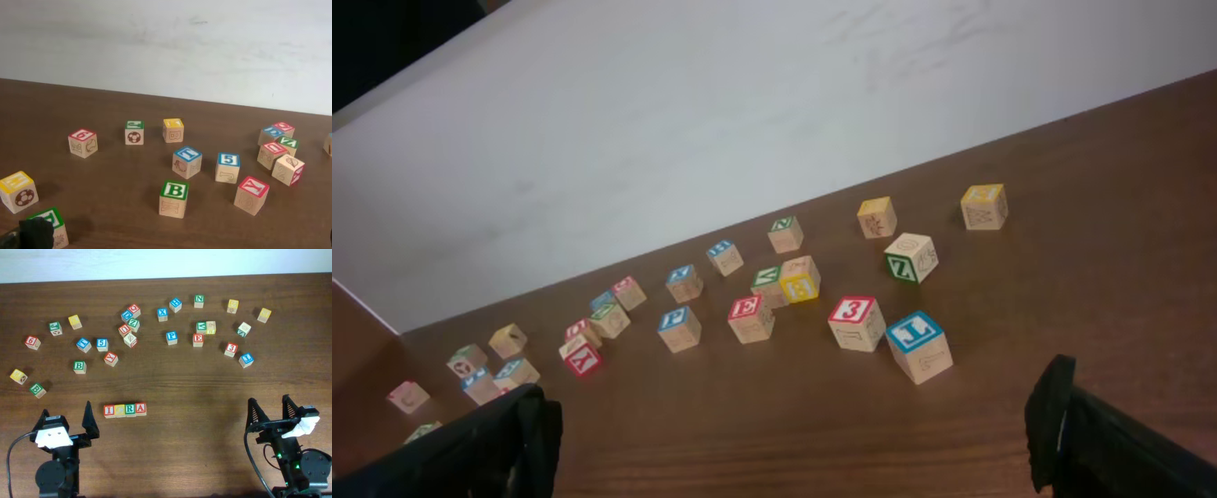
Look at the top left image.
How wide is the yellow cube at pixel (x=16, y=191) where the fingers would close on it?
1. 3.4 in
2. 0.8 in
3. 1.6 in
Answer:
3. 1.6 in
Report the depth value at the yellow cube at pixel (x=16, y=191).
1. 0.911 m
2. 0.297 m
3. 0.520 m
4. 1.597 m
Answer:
2. 0.297 m
